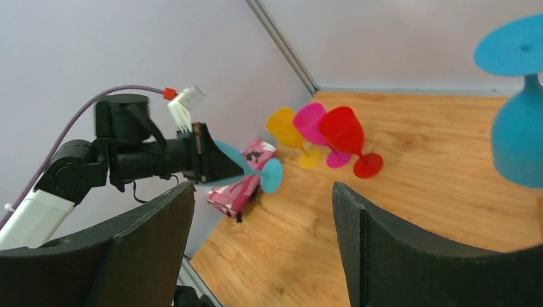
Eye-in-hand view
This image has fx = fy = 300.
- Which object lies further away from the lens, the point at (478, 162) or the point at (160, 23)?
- The point at (160, 23)
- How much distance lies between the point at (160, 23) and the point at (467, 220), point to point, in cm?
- Approx. 81.6 centimetres
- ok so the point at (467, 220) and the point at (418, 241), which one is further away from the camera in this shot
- The point at (467, 220)
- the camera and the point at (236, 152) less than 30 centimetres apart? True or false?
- False
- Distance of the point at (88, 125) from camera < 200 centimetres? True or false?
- True
